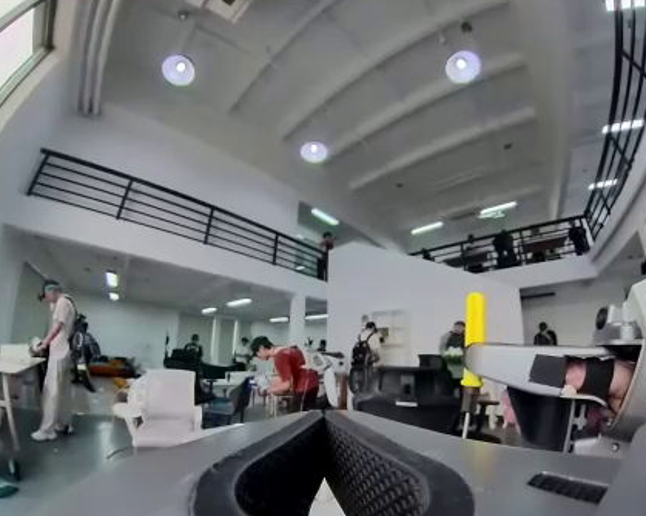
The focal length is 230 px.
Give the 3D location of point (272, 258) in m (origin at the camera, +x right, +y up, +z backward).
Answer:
(-1.076, 0.014, -4.909)

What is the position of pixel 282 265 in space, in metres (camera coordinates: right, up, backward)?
(-0.882, -0.160, -5.117)

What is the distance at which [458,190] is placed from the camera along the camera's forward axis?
656.9cm

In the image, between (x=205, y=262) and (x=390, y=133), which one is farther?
(x=390, y=133)

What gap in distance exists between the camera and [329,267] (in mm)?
5691

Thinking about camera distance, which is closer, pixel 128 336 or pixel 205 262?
pixel 205 262

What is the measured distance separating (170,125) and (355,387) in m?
5.689

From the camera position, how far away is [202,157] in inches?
164.28

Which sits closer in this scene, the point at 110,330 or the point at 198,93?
the point at 198,93

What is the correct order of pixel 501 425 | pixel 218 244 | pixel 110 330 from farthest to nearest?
pixel 110 330
pixel 218 244
pixel 501 425

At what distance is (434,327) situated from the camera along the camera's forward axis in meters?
3.587

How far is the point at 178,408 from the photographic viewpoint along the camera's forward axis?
1.528 m

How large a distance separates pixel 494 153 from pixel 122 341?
1121.3cm

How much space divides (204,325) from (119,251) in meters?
4.791

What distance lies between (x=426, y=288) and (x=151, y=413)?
164.73 inches

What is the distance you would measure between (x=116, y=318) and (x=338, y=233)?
7316 millimetres

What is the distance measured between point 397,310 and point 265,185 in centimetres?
382.7

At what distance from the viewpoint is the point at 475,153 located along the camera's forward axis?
208.79 inches

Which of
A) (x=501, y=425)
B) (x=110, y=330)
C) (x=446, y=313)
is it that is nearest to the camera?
(x=501, y=425)

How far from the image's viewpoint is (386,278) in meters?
4.498

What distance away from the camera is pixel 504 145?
4854 millimetres

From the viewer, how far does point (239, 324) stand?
7.127 m

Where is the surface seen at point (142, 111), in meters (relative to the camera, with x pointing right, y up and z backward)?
(-3.211, 2.813, -3.390)
